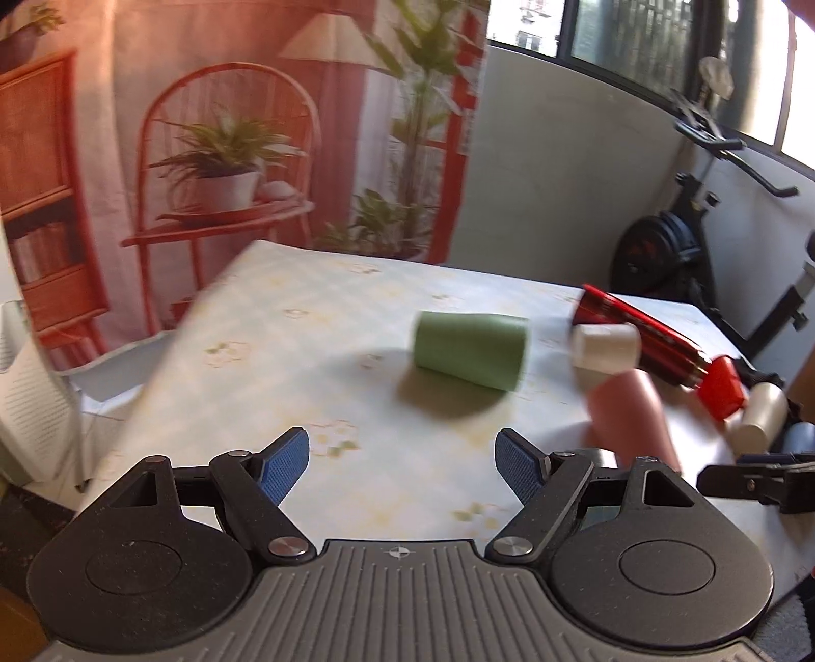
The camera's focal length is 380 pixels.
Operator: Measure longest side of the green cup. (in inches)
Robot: Approx. 3.8in
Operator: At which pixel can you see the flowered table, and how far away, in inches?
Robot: (306, 367), 13.8in
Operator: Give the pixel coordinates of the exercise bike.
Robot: (683, 245)
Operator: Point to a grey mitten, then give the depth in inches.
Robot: Not in the image
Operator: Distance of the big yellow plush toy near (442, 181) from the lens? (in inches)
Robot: No big yellow plush toy in this image
